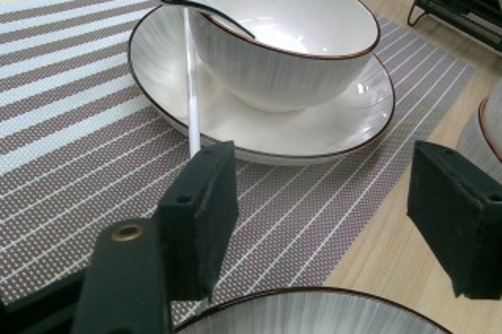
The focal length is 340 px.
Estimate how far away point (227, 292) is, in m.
0.156
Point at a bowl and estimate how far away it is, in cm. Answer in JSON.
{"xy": [287, 70], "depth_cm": 17.1}
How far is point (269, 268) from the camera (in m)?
0.168
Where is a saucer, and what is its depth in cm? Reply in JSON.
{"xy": [309, 136], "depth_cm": 22.7}
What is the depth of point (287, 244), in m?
0.180
